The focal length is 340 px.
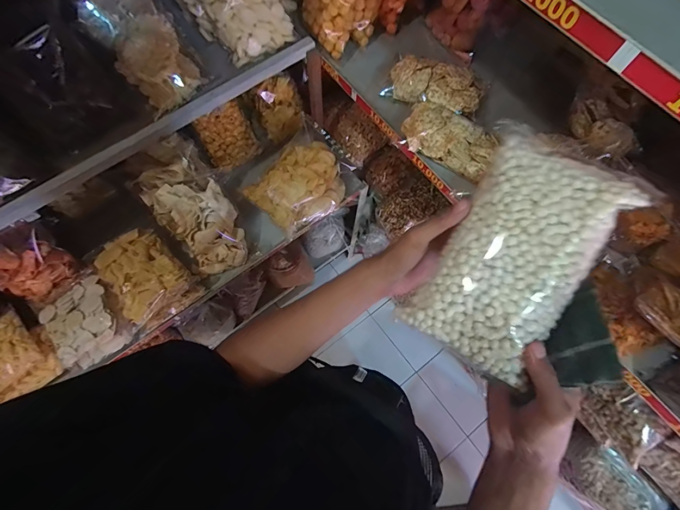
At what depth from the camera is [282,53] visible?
0.73 metres

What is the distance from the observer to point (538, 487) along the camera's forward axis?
0.30 m

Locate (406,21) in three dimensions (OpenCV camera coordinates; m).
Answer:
(0.160, -0.564, 0.831)

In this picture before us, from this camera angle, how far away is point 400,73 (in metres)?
0.71

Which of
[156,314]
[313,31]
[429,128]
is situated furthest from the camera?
[156,314]

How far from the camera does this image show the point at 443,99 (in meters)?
0.70

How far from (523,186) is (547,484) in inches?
10.13

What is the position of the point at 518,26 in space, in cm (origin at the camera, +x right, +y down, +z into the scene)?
(39.7, -50.7, 76.4)

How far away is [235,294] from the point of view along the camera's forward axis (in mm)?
1152

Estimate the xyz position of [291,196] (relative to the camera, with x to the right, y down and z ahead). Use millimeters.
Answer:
(-121, -147, 856)

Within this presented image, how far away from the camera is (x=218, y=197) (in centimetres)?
82.8

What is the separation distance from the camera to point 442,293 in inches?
12.32

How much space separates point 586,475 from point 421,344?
656 mm

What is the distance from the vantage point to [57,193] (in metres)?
0.62

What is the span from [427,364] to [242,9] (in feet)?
4.29

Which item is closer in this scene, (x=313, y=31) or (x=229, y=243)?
(x=313, y=31)

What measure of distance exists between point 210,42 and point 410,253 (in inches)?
28.35

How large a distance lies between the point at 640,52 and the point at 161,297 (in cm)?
88.7

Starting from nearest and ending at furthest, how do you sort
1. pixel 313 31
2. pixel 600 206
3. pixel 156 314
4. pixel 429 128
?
pixel 600 206 → pixel 429 128 → pixel 313 31 → pixel 156 314

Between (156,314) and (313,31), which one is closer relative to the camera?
(313,31)

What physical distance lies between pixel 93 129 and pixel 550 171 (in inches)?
30.11

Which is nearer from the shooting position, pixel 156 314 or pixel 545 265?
pixel 545 265

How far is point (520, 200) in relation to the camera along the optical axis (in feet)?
0.94
